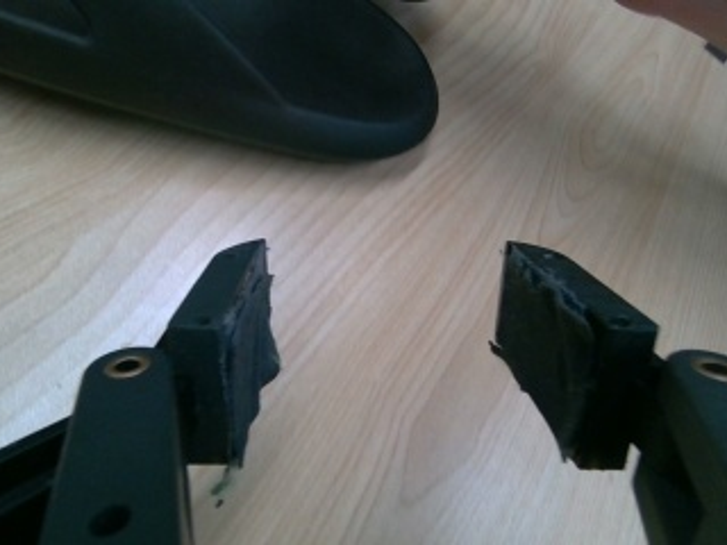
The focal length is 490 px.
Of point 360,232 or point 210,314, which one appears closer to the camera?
point 210,314

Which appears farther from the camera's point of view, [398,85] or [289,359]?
[398,85]

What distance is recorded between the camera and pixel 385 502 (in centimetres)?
15.0

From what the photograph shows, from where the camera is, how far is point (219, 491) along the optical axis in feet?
0.439

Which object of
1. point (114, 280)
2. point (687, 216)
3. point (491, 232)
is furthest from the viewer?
point (687, 216)

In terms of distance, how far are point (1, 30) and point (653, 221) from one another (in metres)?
0.296

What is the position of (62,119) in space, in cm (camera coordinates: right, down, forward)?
(-10.5, -5.4, 16.6)

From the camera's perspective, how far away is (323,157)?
0.192 metres

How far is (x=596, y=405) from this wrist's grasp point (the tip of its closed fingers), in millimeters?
51

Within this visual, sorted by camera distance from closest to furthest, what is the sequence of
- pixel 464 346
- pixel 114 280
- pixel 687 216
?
pixel 114 280, pixel 464 346, pixel 687 216

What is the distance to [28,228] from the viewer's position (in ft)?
0.475

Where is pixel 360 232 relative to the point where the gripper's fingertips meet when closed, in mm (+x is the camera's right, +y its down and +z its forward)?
(-5, -17, 81)

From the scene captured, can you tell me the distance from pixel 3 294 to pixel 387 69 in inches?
6.36

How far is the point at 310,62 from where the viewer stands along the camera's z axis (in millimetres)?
184

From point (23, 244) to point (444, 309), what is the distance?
0.144 metres

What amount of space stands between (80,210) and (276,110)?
73 mm

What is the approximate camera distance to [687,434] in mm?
63

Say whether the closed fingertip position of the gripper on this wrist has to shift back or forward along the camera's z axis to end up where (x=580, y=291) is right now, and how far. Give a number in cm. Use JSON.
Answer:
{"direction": "back", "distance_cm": 3.0}

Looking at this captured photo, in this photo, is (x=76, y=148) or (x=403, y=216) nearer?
(x=76, y=148)

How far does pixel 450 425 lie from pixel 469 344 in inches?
1.29

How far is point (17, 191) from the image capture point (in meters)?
0.149

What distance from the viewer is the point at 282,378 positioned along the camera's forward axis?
0.509ft

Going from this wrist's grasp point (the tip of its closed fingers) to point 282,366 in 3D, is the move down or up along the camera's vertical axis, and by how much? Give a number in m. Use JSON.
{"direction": "down", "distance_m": 0.028}

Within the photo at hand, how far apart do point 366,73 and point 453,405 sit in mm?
132

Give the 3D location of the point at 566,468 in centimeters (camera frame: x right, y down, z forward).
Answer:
(7.3, 7.1, 18.1)

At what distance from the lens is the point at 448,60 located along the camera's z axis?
26.8 cm

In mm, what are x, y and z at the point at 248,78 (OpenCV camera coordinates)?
(-39, -66, 164)
